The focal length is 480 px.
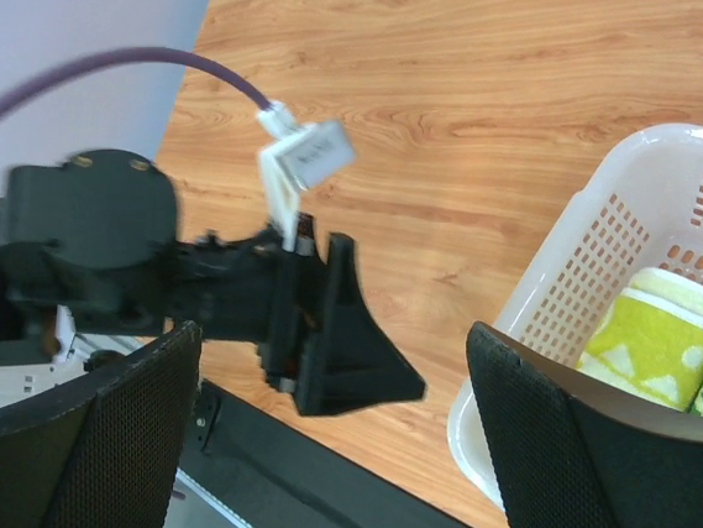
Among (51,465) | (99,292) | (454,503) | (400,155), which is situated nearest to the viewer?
(51,465)

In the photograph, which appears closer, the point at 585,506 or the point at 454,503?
the point at 585,506

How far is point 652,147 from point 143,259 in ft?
1.00

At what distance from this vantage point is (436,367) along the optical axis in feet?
1.50

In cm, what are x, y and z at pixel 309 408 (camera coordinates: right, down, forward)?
(-2.2, 7.7, 25.4)

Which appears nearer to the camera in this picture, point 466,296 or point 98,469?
point 98,469

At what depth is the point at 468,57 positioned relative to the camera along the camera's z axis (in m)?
0.52

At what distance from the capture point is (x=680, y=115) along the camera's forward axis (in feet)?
1.29

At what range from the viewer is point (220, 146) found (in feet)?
2.39

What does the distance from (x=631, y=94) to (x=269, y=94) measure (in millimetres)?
465

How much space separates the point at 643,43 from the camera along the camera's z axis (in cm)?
42.2

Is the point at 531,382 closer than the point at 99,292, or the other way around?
the point at 531,382

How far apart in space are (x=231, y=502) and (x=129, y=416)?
52.7 centimetres

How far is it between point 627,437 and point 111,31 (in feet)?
3.04

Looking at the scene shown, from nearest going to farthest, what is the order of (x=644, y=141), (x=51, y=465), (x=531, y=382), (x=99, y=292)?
1. (x=51, y=465)
2. (x=531, y=382)
3. (x=99, y=292)
4. (x=644, y=141)

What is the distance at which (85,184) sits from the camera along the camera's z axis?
18.7 cm

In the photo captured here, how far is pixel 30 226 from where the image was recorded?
6.81 inches

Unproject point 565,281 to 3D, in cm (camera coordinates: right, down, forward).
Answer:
(14.7, 1.2, 33.2)

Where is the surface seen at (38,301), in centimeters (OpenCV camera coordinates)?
(-14.3, 1.7, 21.2)

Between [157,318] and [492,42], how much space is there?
44.4 cm

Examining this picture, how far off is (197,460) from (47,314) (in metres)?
0.43

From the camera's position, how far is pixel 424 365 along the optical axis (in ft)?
1.52

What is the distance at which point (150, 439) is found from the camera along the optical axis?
0.349 feet
